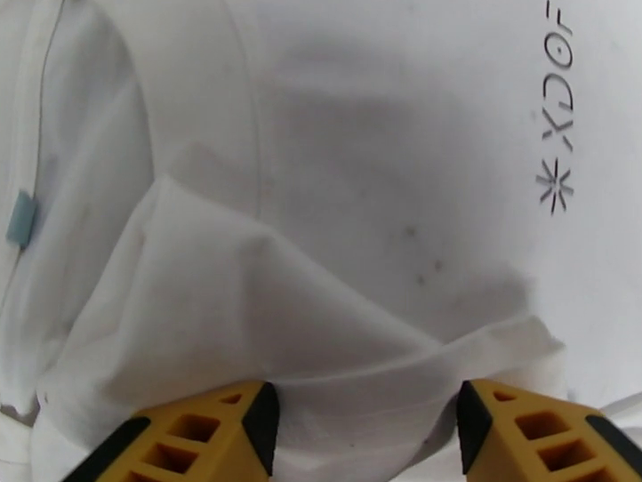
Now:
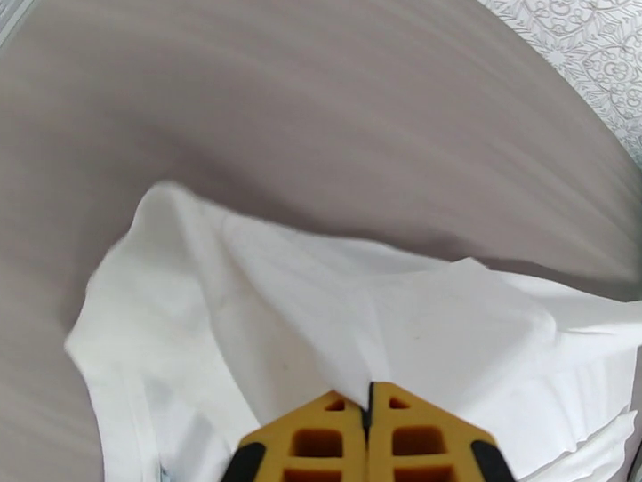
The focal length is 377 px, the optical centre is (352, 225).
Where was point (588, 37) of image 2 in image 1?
out of view
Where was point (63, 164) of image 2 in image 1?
out of view
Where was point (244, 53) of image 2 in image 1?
out of view
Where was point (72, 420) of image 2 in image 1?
out of view
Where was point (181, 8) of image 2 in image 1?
out of view
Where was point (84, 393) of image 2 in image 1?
out of view
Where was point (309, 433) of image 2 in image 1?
on the gripper
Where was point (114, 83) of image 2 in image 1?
out of view
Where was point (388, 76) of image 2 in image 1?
out of view
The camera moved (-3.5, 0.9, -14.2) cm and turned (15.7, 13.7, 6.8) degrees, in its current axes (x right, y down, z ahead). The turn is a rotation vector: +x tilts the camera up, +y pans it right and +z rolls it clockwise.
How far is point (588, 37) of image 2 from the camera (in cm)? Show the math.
Match in image 1: out of view, so can't triangulate
Depth ≈ 37.9 cm
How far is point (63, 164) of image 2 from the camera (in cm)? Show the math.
Match in image 1: out of view, so can't triangulate
Depth ≈ 14.4 cm
